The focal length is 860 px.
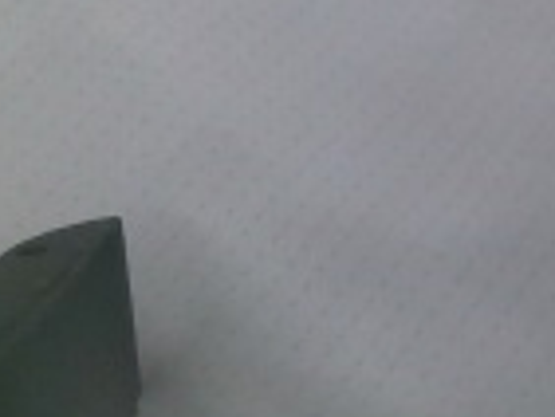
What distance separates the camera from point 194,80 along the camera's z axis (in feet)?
0.410

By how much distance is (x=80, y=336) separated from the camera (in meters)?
0.086

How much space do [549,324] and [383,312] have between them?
1.9 centimetres

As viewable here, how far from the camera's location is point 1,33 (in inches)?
5.08

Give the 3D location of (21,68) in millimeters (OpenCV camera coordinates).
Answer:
(-35, -20, 126)

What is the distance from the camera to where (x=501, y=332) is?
0.094m

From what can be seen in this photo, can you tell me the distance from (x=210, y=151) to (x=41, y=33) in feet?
0.110

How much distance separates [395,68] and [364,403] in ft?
0.164

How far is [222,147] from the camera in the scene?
11.7 cm

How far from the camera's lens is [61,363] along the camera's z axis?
8.2 cm

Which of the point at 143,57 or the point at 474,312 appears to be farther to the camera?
the point at 143,57

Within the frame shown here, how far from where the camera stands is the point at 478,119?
11.3cm

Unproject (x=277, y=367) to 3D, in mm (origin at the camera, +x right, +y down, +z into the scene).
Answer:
(0, 18, 96)

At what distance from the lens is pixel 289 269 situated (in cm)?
10.2

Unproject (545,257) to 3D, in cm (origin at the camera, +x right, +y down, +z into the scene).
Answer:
(3.2, 0.6, 9.9)

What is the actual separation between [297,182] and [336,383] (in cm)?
2.7

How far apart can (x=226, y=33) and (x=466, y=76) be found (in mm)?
37

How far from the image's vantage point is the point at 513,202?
0.345 feet

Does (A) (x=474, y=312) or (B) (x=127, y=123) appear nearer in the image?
(A) (x=474, y=312)

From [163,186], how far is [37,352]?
4.4cm

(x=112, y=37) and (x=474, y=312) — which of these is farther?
(x=112, y=37)
